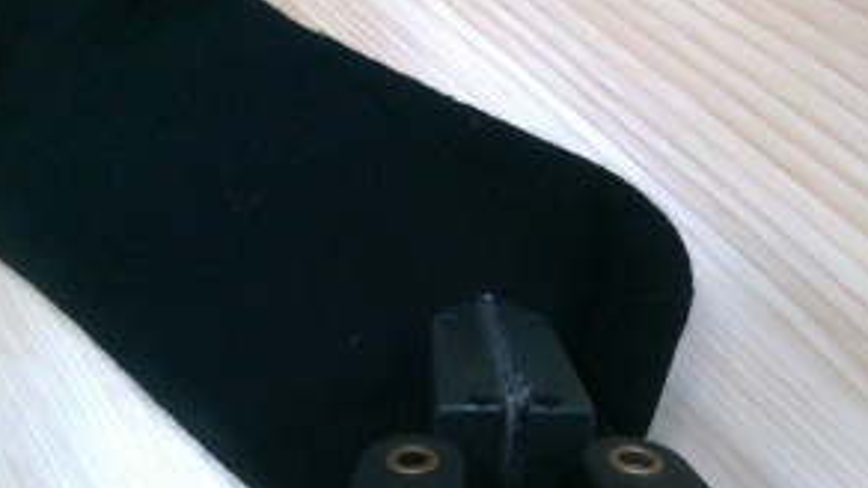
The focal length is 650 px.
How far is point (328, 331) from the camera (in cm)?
9.9
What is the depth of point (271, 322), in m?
0.100
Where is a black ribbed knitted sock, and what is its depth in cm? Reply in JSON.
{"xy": [254, 203], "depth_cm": 11.3}
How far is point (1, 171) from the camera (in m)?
0.135
